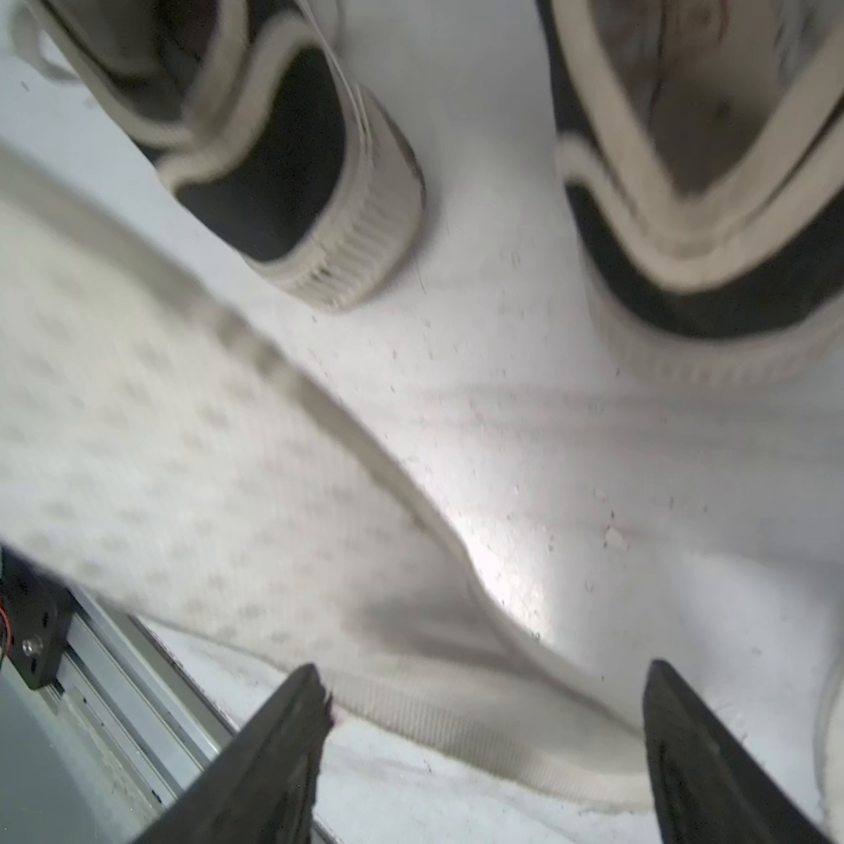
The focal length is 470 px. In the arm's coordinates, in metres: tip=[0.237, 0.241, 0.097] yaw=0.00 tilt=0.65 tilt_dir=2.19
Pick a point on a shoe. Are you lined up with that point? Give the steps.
Shoe: pixel (275, 148)
Spot straight below the gripper: (571, 586)
Error right in the picture ≈ -0.074 m
Error up in the picture ≈ 0.128 m
Picture right, in the arm's axes = (cos(yaw), sin(yaw)) = (cos(0.00), sin(0.00)) = (1.000, 0.000)
Picture up, in the arm's axes = (-sin(yaw), cos(yaw)) = (0.000, 1.000)
Move = error right × picture right + error up × picture up = -0.074 × (1.000, 0.000) + 0.128 × (0.000, 1.000) = (-0.074, 0.128) m
Target = tip + move = (0.237, 0.241) + (-0.074, 0.128) = (0.163, 0.369) m
Distance to move = √((-0.074)² + 0.128²) = 0.148 m
Lined up (within 0.02 m)? 0.148 ≥ 0.02, so no
